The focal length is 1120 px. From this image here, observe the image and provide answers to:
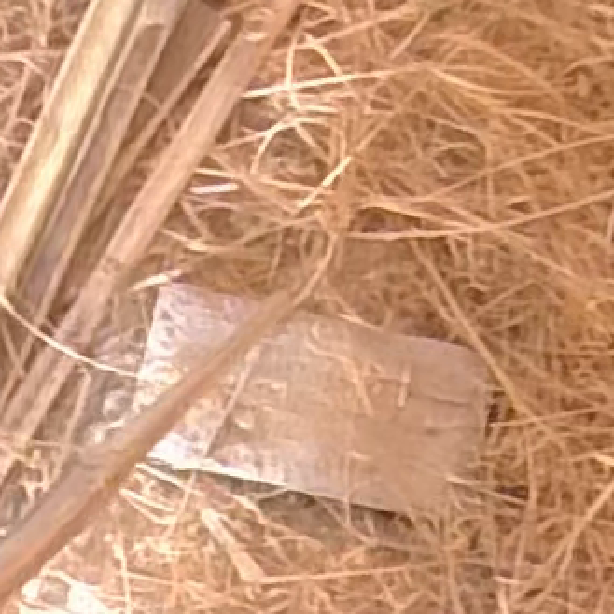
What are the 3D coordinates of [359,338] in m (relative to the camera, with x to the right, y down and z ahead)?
(0.032, 0.020, 0.687)

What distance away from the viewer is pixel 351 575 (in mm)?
670

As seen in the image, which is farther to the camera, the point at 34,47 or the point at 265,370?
the point at 34,47

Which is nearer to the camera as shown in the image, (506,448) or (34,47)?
(506,448)

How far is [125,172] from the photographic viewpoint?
0.734 metres

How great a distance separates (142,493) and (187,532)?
3.8 centimetres

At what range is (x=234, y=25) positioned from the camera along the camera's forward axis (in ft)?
2.494

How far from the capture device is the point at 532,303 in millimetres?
704

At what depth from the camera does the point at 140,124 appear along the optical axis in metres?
0.735

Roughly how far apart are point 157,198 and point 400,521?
258 mm

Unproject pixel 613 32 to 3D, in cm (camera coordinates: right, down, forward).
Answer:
(18.9, -16.8, 70.9)

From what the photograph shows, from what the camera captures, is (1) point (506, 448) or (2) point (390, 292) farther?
(2) point (390, 292)

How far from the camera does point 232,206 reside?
0.754 m

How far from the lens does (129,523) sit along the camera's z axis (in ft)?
2.309

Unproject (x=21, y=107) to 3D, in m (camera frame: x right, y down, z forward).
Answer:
(-0.190, -0.132, 0.755)

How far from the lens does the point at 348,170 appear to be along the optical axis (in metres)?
0.733

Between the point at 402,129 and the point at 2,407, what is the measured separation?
1.015 feet

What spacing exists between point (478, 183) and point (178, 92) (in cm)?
20.3

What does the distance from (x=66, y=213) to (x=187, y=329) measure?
0.376 ft

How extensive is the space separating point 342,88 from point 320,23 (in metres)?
0.065

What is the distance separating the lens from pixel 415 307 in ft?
2.489
